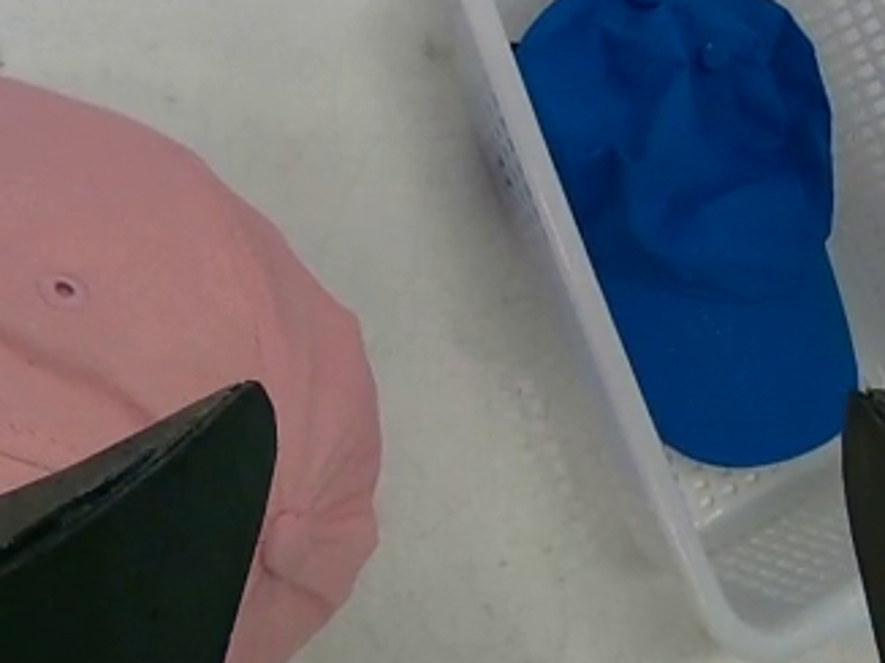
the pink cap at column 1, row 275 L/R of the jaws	left
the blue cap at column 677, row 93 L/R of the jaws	right
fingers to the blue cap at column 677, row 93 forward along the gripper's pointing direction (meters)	0.301
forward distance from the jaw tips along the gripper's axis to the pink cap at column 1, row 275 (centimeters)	4.6
